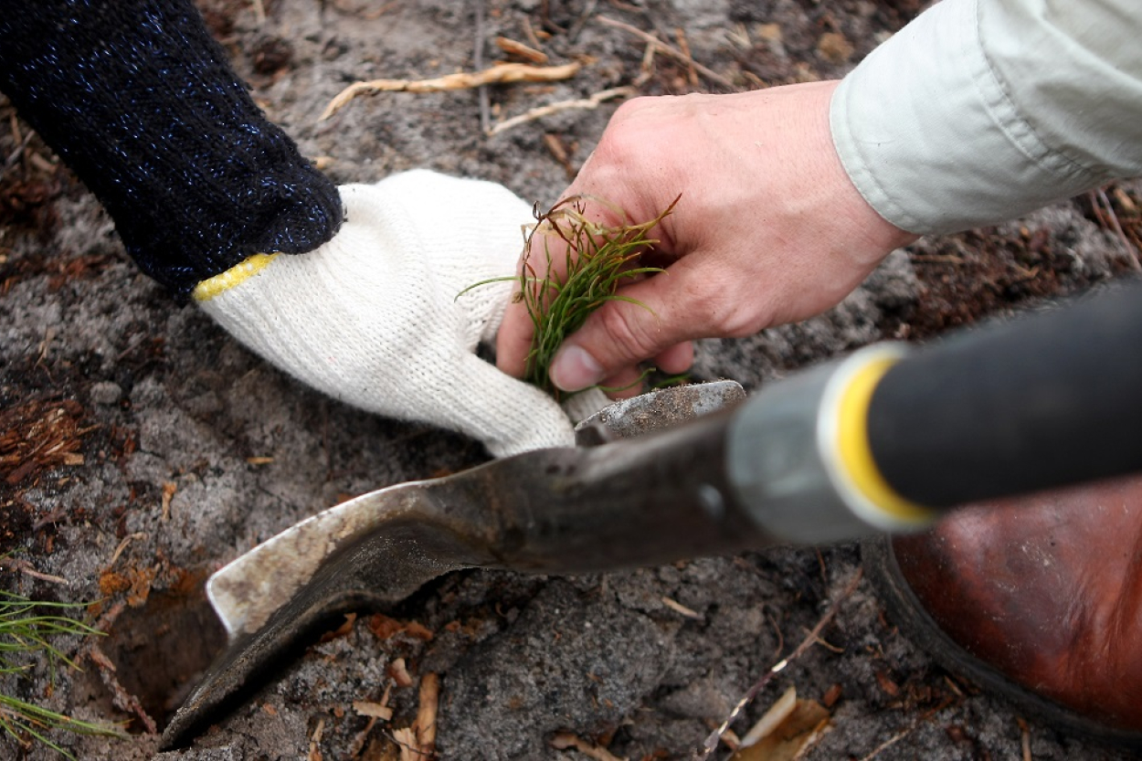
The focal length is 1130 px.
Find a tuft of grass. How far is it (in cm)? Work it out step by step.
Location: (581, 273)
Edges: (524, 378), (680, 195)
Apparent size = √((680 - 524)² + (378 - 195)²) = 240 px
Physical size ≈ 10.7 cm
Depth = focal length × physical size / apparent size = 1130 × 10.7 / 240 = 50.4 cm
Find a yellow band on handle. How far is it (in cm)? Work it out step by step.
Location: (861, 446)
Edges: (852, 375), (894, 519)
Apparent size = √((894 - 852)² + (519 - 375)²) = 150 px
Physical size ≈ 3.8 cm
Depth = focal length × physical size / apparent size = 1130 × 3.8 / 150 = 28.6 cm
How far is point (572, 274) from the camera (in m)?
0.496
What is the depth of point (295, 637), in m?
0.511
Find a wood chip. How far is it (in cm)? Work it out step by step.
Location: (453, 81)
Edges: (330, 101), (576, 65)
Apparent size = √((576 - 330)² + (101 - 65)²) = 249 px
Physical size ≈ 14.4 cm
Depth = focal length × physical size / apparent size = 1130 × 14.4 / 249 = 65.3 cm
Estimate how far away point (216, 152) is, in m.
0.477
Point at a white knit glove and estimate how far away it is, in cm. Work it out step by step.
Location: (400, 311)
Edges: (249, 259), (598, 396)
Apparent size = √((598 - 249)² + (396 - 259)²) = 375 px
Physical size ≈ 17.3 cm
Depth = focal length × physical size / apparent size = 1130 × 17.3 / 375 = 52.1 cm
